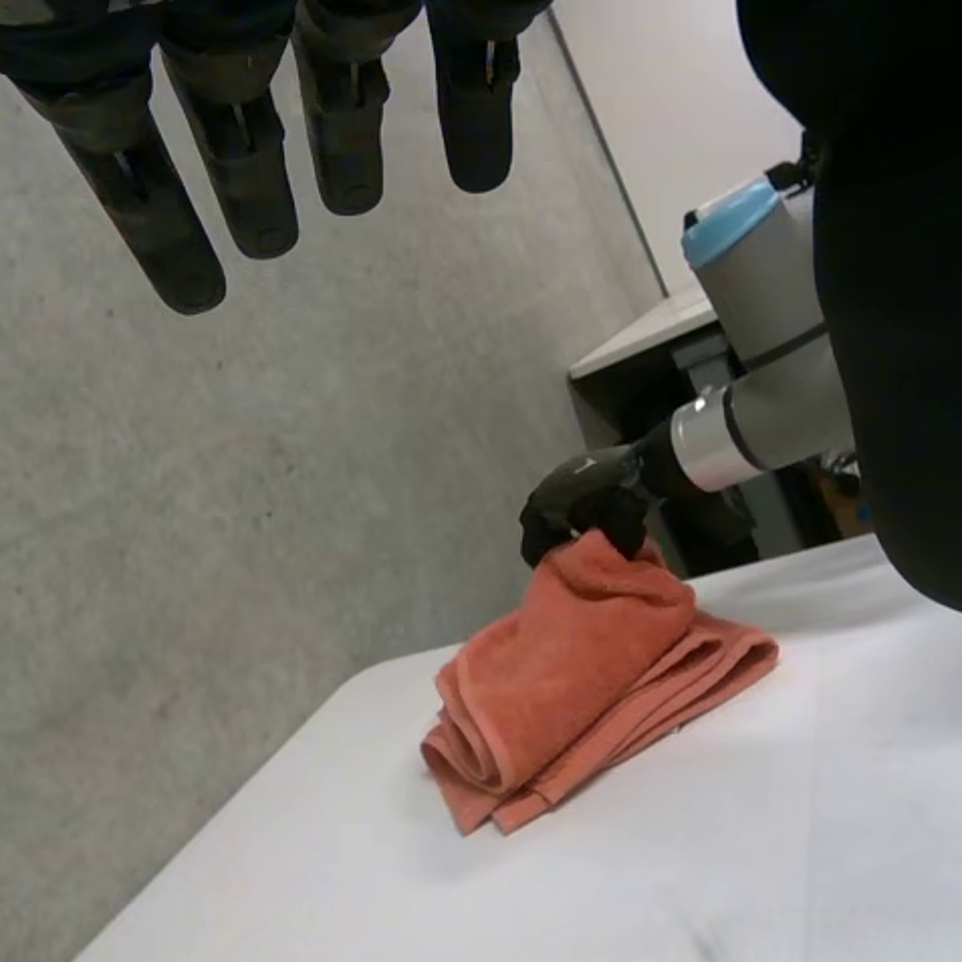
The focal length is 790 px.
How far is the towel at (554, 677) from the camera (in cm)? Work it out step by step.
True size ≈ 22.3 cm
Endpoints: (424, 759), (692, 593)
Size in pixels = sqrt((692 - 424)^2 + (759 - 593)^2) = 315 px
Depth = focal length * true size / size in pixels = 790 * 22.3 / 315 = 55.9 cm
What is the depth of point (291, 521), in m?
0.915
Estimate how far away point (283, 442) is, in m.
0.942
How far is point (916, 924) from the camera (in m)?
0.308
